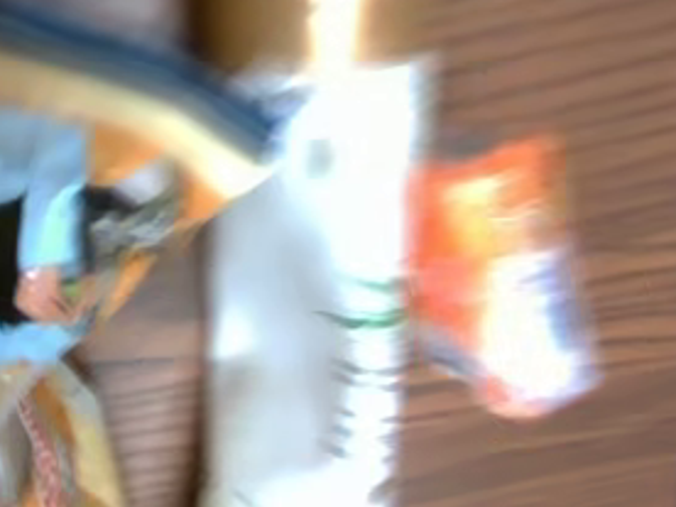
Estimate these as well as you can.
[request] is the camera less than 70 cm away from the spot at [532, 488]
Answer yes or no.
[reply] Yes.
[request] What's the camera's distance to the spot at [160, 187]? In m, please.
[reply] About 0.155 m.
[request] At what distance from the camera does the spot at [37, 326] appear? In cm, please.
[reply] About 14.8 cm.
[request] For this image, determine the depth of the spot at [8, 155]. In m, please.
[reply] About 0.137 m.
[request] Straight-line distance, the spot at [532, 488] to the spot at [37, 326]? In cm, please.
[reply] About 21.3 cm.
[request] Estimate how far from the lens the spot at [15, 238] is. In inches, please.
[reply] About 5.5 in.
